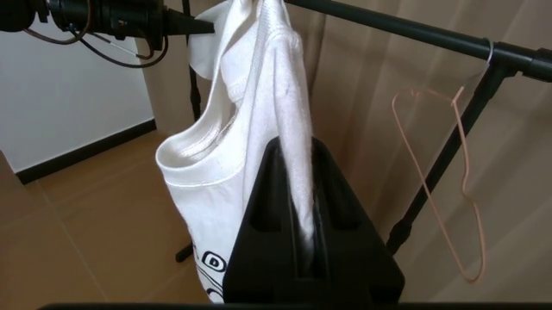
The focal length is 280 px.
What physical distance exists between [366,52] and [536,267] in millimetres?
661

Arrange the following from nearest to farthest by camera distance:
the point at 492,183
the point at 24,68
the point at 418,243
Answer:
the point at 492,183 → the point at 418,243 → the point at 24,68

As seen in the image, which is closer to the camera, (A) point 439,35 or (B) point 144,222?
(A) point 439,35

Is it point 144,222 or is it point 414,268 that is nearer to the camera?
point 414,268

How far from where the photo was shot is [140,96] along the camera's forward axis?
1805 mm

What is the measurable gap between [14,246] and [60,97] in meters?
0.781

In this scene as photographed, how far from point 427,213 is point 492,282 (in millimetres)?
245

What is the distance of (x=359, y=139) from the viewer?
0.863 metres

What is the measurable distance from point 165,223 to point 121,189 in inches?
14.57

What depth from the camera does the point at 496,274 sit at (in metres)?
0.752

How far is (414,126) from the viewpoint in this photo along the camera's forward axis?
0.719 m

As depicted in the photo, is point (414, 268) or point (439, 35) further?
point (414, 268)

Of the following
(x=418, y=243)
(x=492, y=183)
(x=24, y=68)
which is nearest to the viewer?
(x=492, y=183)

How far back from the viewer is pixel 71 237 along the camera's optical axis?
130.8cm

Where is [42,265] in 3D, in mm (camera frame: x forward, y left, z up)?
(1198, 1014, -485)

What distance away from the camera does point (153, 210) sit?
146.5cm

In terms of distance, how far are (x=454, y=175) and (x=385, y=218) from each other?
0.317m

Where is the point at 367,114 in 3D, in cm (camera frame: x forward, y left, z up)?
(79.1, -26.3, 11.3)

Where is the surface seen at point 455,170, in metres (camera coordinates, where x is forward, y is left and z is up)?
(0.704, -0.459, -0.039)

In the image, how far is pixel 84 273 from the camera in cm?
119.0

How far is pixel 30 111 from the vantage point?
1451mm

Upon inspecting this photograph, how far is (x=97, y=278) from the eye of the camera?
1.180m

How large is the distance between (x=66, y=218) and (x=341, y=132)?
1.404 meters
